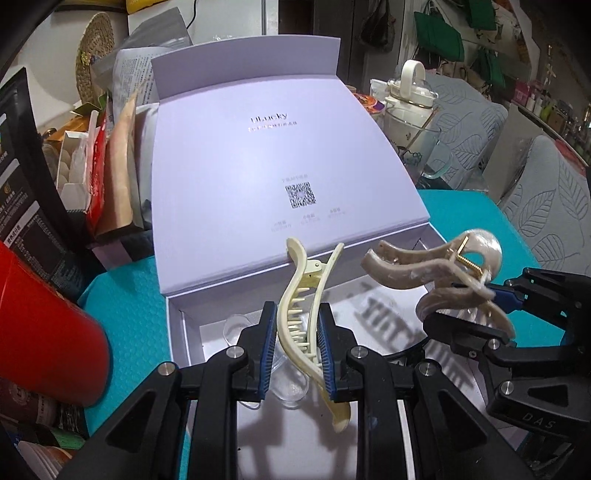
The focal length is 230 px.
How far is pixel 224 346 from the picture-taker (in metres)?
0.162

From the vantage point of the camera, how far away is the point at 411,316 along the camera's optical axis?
178 millimetres

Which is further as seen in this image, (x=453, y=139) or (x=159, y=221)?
(x=453, y=139)

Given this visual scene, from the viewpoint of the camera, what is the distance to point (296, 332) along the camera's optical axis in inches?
4.00

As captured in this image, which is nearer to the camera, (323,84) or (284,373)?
(284,373)

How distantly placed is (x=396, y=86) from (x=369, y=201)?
0.287 m

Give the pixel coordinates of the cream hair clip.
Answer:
(303, 325)

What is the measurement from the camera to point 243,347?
0.080 m

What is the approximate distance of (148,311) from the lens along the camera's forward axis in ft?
0.569

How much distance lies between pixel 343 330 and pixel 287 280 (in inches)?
2.86

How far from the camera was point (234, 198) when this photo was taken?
0.154m

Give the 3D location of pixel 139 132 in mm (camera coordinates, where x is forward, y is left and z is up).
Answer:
(184, 174, 132)

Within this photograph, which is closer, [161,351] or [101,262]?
[161,351]

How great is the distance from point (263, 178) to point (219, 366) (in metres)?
0.132

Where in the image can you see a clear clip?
[239, 325]

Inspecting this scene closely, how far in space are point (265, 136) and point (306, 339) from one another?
0.524 feet

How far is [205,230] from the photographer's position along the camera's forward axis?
5.68 inches

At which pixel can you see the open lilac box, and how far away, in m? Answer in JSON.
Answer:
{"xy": [185, 325], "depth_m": 0.141}

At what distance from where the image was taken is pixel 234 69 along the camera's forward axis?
0.619 ft

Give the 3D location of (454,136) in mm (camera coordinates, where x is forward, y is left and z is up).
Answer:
(448, -441, 310)
